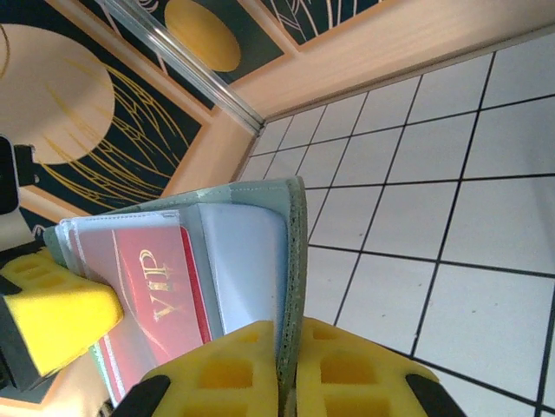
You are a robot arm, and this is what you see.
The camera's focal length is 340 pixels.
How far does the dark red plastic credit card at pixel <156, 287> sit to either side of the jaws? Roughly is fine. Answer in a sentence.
The arm's lateral step to align the jaws with the dark red plastic credit card at pixel <156, 287> is 5 centimetres to the left.
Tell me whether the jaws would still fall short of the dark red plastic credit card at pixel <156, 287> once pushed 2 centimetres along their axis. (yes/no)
yes
